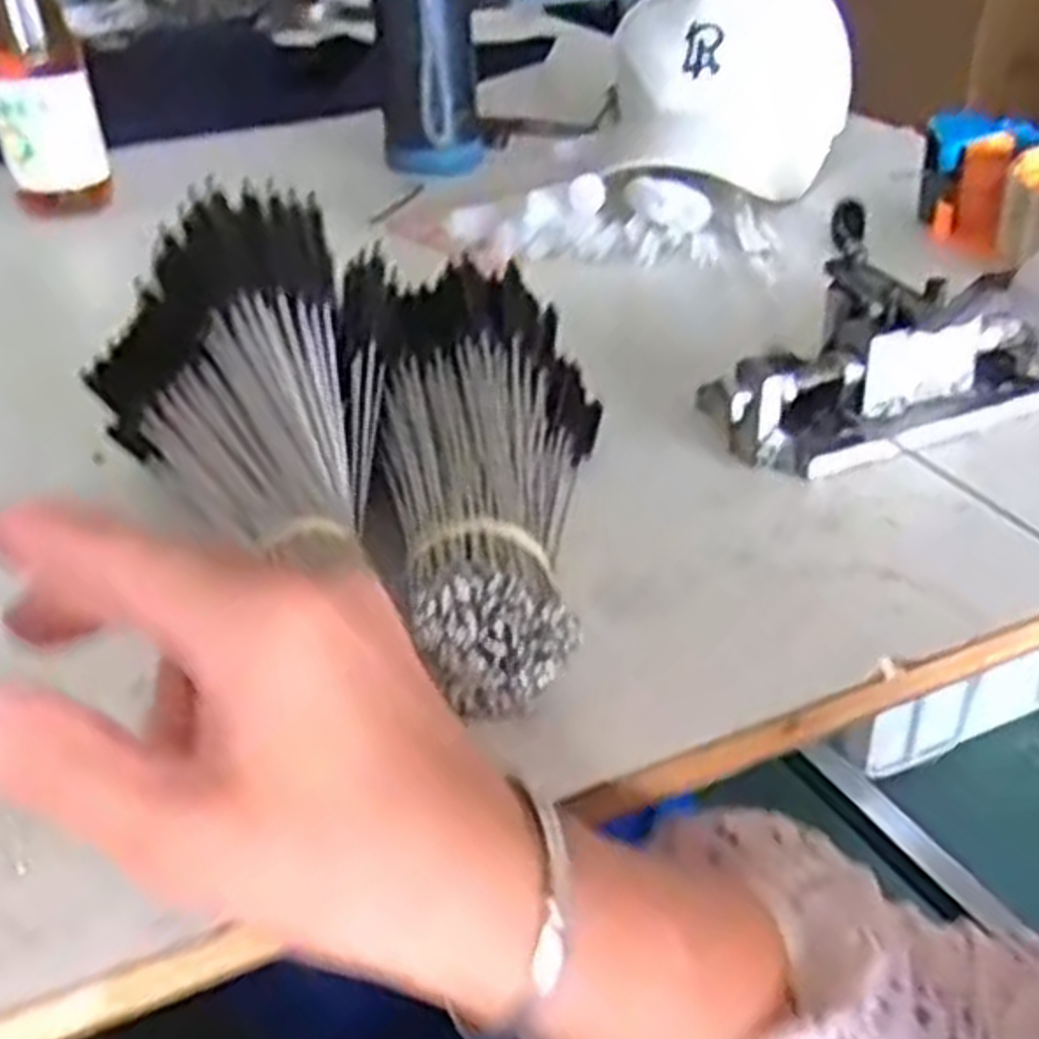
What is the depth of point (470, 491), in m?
0.378
